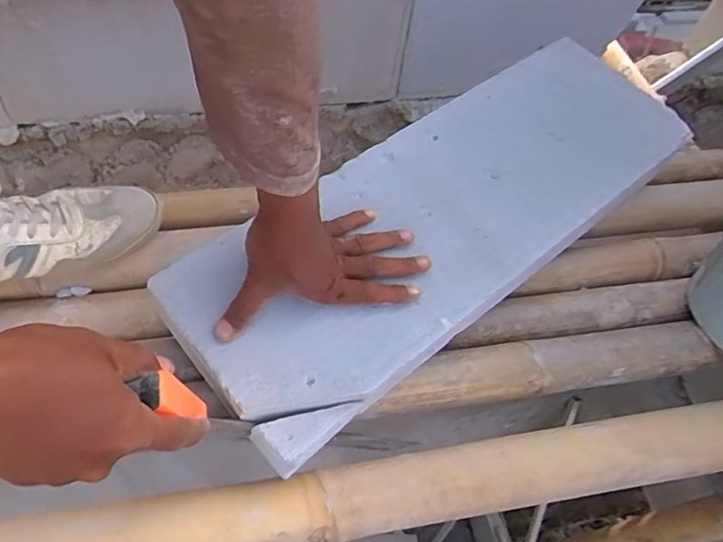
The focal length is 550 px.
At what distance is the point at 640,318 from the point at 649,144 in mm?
192

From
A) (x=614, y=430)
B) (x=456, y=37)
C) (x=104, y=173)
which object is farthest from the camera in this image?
(x=456, y=37)

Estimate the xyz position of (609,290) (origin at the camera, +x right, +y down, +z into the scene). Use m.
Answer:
(0.275, 0.022, 0.636)

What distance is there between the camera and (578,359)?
57.4 cm

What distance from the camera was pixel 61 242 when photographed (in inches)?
19.70

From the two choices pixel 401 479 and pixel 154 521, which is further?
pixel 401 479

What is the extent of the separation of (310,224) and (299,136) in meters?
0.094

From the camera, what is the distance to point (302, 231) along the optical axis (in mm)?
430

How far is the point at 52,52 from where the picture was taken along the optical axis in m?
0.708

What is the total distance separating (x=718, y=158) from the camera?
0.760m

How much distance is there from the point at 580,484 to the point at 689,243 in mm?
341

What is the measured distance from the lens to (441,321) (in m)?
0.496

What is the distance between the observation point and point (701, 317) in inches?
23.63

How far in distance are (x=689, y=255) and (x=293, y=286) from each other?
497mm

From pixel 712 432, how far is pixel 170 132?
79.2 centimetres

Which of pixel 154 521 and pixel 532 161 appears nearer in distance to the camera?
pixel 154 521

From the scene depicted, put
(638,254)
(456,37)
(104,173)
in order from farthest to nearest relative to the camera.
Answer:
(456,37)
(104,173)
(638,254)

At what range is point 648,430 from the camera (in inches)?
21.51

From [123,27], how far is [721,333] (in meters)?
0.784

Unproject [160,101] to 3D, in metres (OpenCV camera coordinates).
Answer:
(-0.302, -0.254, 0.800)

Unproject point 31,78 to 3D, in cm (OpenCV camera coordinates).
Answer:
(-45.9, -26.7, 72.7)

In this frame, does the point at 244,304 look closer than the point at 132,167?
Yes

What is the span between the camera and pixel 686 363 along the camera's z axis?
59.5 centimetres
